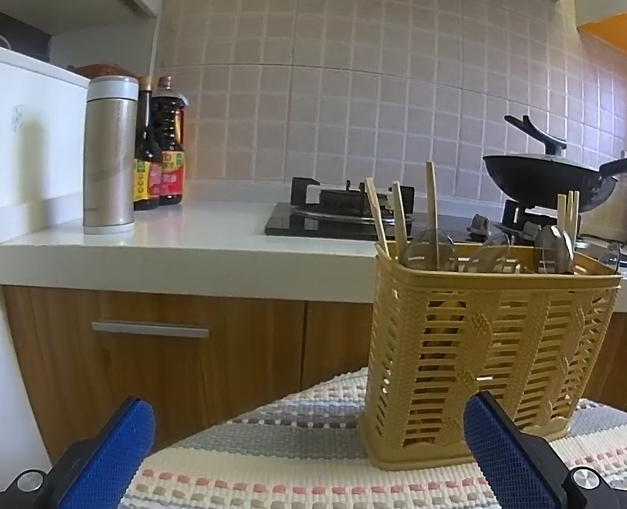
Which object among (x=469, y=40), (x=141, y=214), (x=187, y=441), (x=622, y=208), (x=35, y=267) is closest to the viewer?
(x=187, y=441)

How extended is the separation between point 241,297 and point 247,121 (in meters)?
0.653

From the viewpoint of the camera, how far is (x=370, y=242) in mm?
464

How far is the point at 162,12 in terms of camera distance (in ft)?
2.746

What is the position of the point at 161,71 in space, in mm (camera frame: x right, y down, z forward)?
(-389, -485, 874)

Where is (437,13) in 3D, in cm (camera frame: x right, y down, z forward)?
(33.5, -67.0, 87.7)

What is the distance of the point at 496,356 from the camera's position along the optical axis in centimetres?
21.5

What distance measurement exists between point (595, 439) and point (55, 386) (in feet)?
2.047

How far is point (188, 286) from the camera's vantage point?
0.383 m

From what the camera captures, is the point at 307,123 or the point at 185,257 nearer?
the point at 185,257

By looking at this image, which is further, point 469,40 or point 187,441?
point 469,40

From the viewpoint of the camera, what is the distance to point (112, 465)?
72mm

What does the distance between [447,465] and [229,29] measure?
1.017m

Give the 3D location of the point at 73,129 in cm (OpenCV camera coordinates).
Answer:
(-40.4, -22.3, 54.2)

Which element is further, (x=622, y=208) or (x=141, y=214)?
(x=622, y=208)

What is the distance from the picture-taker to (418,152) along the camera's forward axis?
0.959 m

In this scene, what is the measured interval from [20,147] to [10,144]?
0.082 feet

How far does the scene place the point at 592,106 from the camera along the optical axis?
3.085 feet

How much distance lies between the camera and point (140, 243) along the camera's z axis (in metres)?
0.385

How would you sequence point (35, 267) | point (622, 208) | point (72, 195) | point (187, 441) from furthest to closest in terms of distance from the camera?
point (622, 208), point (72, 195), point (35, 267), point (187, 441)

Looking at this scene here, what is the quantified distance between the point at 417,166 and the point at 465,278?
0.826 metres

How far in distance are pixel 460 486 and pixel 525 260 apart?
18.0 cm

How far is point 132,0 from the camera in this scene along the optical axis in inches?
27.33
